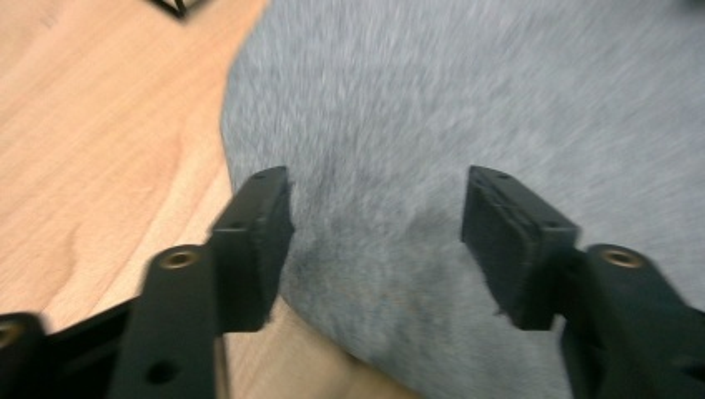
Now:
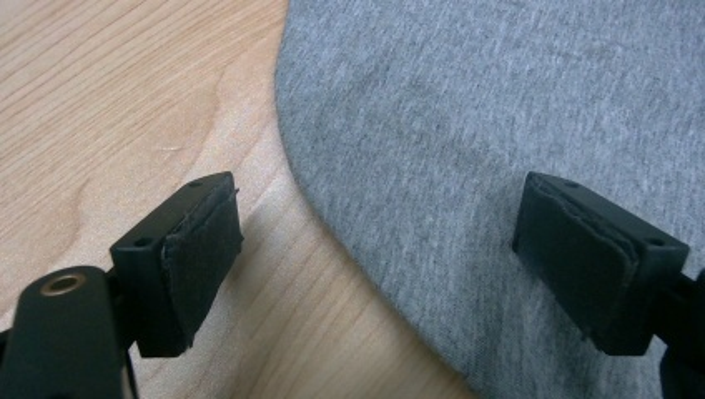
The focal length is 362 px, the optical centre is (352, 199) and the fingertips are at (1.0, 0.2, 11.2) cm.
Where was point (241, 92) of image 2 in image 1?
[201, 135]
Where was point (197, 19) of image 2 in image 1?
[161, 78]
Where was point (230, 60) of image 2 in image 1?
[190, 110]
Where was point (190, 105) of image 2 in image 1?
[159, 151]
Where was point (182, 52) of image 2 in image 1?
[150, 108]
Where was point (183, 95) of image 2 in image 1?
[153, 144]
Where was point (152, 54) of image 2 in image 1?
[125, 112]
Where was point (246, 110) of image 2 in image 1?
[206, 150]
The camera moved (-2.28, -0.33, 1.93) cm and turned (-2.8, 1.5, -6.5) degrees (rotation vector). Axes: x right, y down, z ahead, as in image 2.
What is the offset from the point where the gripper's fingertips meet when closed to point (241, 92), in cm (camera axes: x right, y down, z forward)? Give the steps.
Match in image 1: (201, 135)
Lens distortion: small
Without the rotation = (201, 135) rotated by (2.8, -1.5, 6.5) degrees = (197, 98)
Disparity in x = 197 - 241 = -44 px
Pixels from centre = 197 - 352 = -155 px
Depth = (focal length * move right - pixels from centre * move ahead) / disparity = (362 * (-2.28) - (-155) * 1.93) / (-44) = (-825.36 - (-299.15)) / (-44) = -526.21 / (-44) = 12.0 cm
Right of the camera = (x - centre x) * depth / focal length = (241 - 352) * 12.0 / 362 = -3.7 cm
Down from the camera = (y - centre y) * depth / focal length = (92 - 199) * 12.0 / 362 = -3.5 cm
From the fingertips = (right, down, depth) - fingertips = (-3.7, -3.5, 12.0) - (1.0, 0.2, 11.2) = (-4.7, -3.7, 0.8) cm
Between the fingers? no
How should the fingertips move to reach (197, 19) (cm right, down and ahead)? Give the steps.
Match in image 1: (161, 78)
Lens distortion: small
Without the rotation = (161, 78) rotated by (2.8, -1.5, 6.5) degrees = (161, 34)
Disparity in x = 161 - 197 = -36 px
Pixels from centre = 161 - 352 = -191 px
Depth = (focal length * move right - pixels from centre * move ahead) / disparity = (362 * (-2.28) - (-191) * 1.93) / (-36) = (-825.36 - (-368.63)) / (-36) = -456.73 / (-36) = 12.7 cm
Right of the camera = (x - centre x) * depth / focal length = (197 - 352) * 12.7 / 362 = -5.4 cm
Down from the camera = (y - centre y) * depth / focal length = (19 - 199) * 12.7 / 362 = -6.3 cm
From the fingertips = (right, down, depth) - fingertips = (-5.4, -6.3, 12.7) - (1.0, 0.2, 11.2) = (-6.4, -6.5, 1.5) cm
Between the fingers? no
